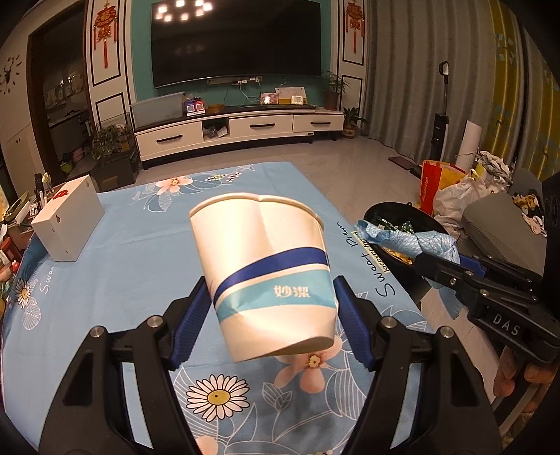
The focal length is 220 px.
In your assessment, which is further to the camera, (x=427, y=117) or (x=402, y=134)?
(x=402, y=134)

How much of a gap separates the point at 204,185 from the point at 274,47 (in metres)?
1.887

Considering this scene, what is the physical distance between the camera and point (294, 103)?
190.0cm

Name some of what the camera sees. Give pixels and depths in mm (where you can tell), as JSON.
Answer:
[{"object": "white box", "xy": [67, 224]}, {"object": "black trash bin", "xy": [392, 214], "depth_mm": 462}, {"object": "white paper cup", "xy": [263, 266], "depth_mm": 96}, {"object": "grey seat", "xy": [497, 224]}, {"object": "TV cabinet", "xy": [242, 130], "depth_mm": 1755}, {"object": "blue floral cloth", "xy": [123, 280], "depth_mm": 291}]

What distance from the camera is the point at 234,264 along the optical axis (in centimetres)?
9.3

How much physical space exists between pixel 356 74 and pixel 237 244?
9.064 feet

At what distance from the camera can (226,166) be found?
162.3cm

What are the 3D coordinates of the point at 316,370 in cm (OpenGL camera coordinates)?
(5.2, -16.6, -20.3)

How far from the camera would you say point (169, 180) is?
543 mm

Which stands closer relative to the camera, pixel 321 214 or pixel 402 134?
pixel 321 214

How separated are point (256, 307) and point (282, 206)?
2.41 inches

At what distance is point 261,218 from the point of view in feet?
0.371

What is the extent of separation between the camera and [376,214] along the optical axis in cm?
45.3

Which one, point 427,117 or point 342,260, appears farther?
point 427,117

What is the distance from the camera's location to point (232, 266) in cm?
9.2

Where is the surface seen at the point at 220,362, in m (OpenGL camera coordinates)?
(-0.059, -0.160, -0.210)

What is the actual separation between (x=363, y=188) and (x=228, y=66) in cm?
157.1

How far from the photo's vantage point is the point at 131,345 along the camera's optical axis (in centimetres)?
6.0
